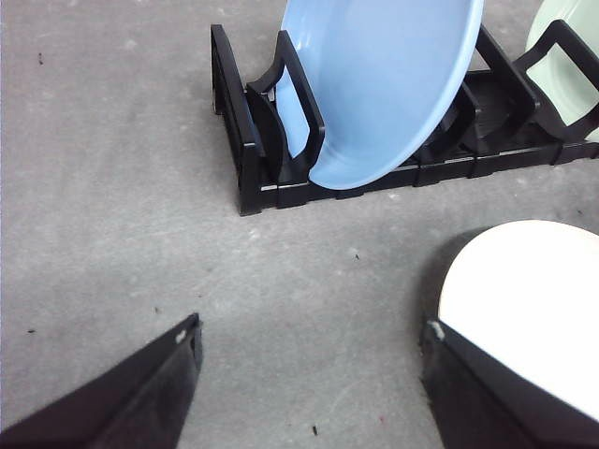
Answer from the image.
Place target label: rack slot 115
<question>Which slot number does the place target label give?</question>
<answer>Slot 115</answer>
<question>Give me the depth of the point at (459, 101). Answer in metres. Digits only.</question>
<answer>0.330</answer>
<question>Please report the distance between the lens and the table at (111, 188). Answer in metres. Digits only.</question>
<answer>0.323</answer>
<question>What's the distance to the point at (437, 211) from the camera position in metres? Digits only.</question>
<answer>0.362</answer>
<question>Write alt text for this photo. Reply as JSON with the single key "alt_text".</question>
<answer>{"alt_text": "A light blue plate in a black rack on a grey surface, with a white round object to the right and dark gripper fingers in front"}</answer>
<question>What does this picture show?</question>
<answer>It shows a black rack with a light blue plate in it on a grey surface, with a white round object nearby and two dark gripper fingers at the bottom.</answer>
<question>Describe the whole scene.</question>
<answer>A black rack stands on a grey, speckled surface, holding a light blue plate and a pale green round item. A white round object lies at the right edge of the view. Two dark, blurry gripper fingers reach in from the bottom.</answer>
